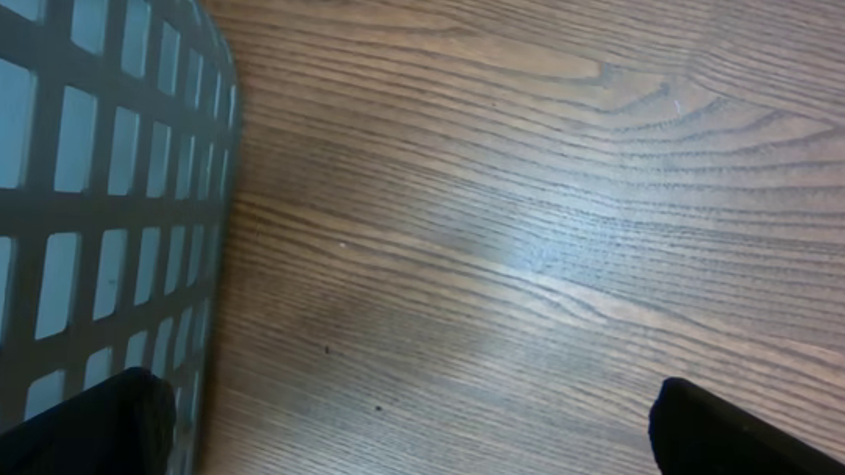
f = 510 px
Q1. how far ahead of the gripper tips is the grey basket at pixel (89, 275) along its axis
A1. About 2.1 in along the axis.

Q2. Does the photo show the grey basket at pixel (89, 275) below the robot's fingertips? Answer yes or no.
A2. No.

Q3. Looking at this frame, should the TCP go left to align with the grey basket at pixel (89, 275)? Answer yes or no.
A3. Yes

